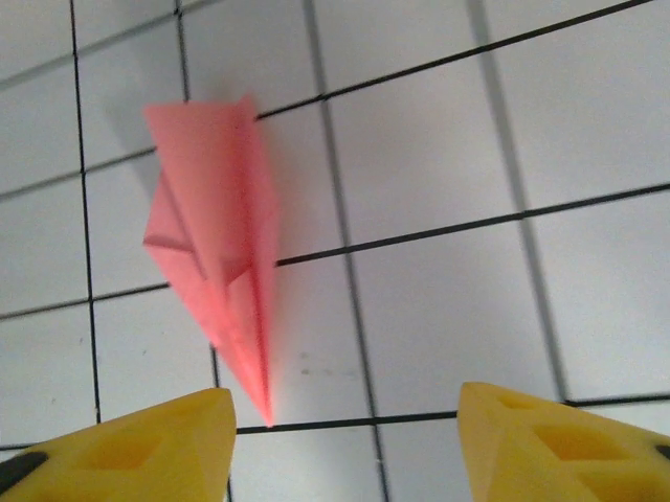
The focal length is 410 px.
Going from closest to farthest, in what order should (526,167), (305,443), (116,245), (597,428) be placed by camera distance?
(597,428)
(526,167)
(305,443)
(116,245)

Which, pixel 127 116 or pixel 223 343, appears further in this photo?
pixel 127 116

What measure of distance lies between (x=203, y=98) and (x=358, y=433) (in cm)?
24.5

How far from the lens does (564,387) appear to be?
0.686ft

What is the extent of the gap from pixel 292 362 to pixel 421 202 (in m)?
0.123

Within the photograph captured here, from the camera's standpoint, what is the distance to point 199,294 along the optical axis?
0.257 meters

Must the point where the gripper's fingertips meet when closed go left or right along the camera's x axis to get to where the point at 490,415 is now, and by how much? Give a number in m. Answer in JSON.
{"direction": "right", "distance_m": 0.026}

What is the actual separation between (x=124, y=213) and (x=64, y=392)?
0.140 m

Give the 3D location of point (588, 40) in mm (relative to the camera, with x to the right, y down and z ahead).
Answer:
(138, -117, 222)

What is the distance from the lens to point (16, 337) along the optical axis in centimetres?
32.3

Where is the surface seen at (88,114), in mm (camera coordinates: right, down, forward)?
(-194, -111, 322)

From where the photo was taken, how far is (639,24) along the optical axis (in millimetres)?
215

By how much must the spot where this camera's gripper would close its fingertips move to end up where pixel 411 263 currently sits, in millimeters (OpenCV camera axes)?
(42, -30, 145)

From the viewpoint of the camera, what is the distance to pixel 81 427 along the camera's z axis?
296mm

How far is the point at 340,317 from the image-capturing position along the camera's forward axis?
24.7 cm

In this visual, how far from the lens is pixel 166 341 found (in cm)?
28.1

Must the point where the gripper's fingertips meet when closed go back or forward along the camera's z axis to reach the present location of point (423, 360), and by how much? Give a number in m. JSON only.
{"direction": "forward", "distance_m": 0.138}

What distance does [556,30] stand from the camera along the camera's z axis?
0.227m

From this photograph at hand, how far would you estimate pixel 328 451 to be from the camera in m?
0.242

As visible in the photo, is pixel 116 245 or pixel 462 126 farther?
pixel 116 245

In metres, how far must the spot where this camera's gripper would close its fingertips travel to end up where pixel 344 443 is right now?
0.164

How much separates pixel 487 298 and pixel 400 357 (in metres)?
0.058

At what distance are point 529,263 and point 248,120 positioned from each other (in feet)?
0.641

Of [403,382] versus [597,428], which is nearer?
[597,428]

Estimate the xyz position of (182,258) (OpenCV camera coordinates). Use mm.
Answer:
(-97, 2, 263)

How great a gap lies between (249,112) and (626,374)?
26.6 centimetres

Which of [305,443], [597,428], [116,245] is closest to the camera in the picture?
[597,428]
